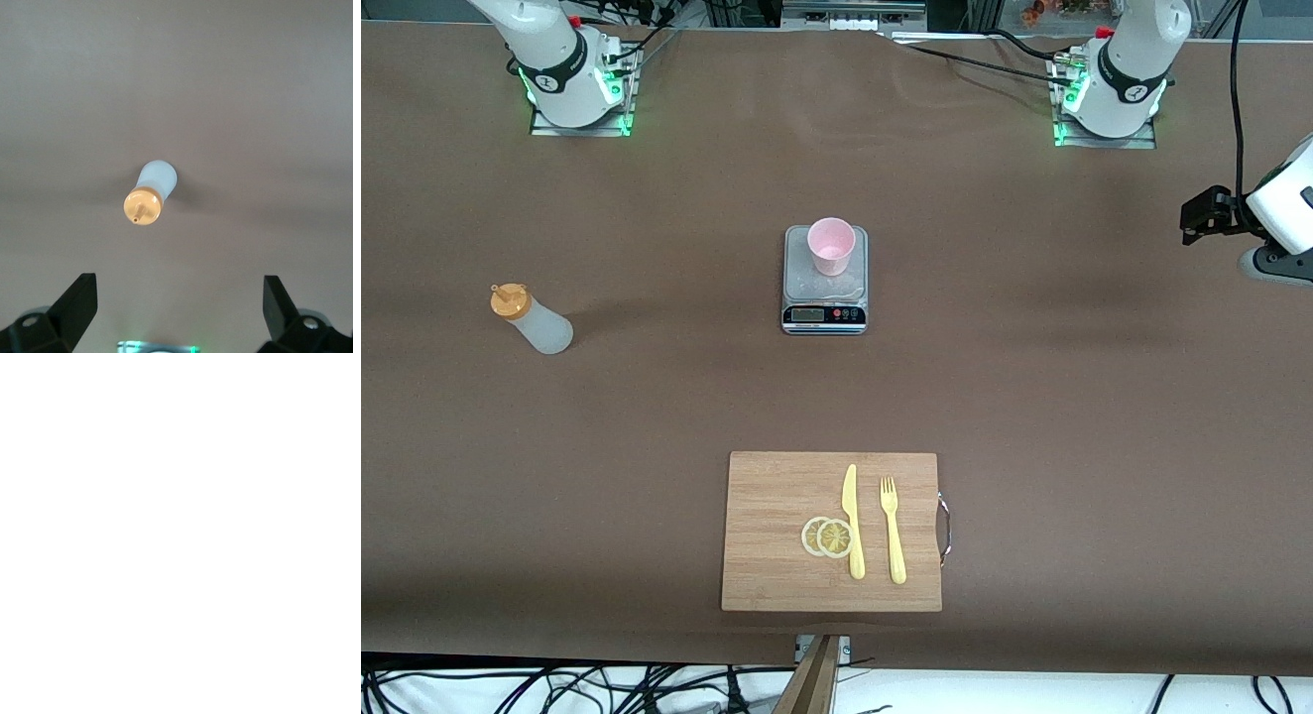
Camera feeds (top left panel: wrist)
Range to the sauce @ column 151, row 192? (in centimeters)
41.2 cm
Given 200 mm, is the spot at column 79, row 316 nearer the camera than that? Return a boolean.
True
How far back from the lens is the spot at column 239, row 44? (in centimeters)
48.2 cm
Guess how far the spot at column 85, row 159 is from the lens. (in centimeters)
56.7 cm
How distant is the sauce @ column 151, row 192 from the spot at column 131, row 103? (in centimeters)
20.0 cm
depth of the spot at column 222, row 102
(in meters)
0.511 m
